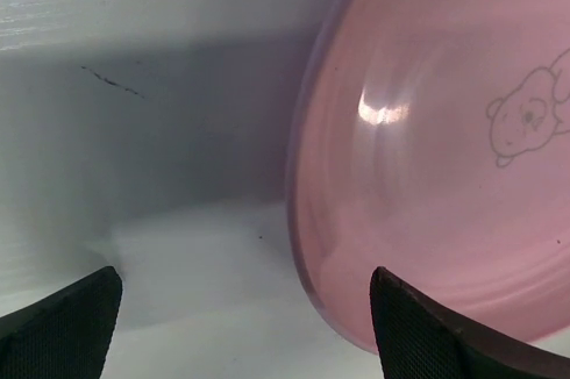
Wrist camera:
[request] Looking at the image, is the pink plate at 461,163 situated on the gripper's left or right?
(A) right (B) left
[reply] A
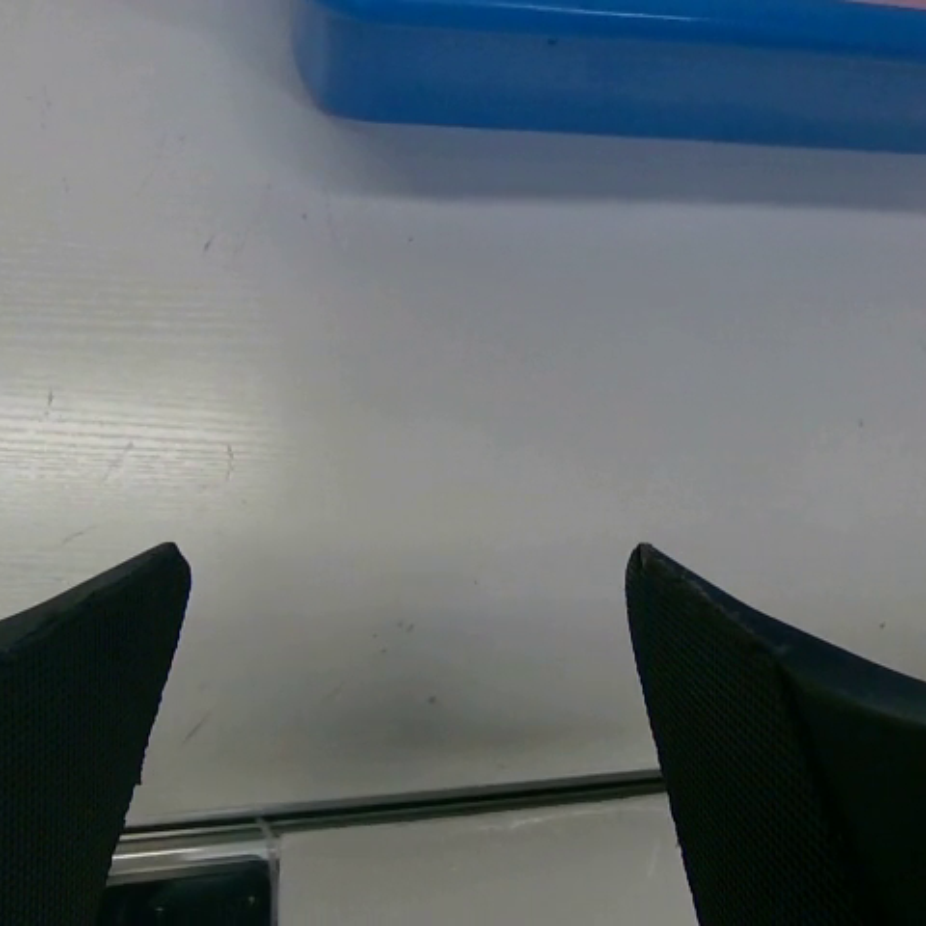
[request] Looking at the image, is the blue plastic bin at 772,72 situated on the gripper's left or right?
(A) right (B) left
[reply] A
